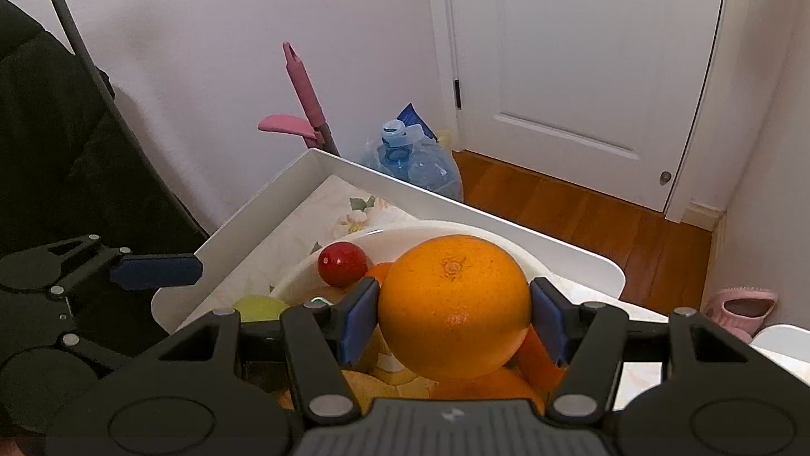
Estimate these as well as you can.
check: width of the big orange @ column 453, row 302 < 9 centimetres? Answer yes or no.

yes

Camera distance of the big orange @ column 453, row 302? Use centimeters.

11.8

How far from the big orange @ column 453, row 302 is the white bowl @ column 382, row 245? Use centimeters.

16.7

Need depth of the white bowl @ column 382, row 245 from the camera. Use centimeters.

27.8

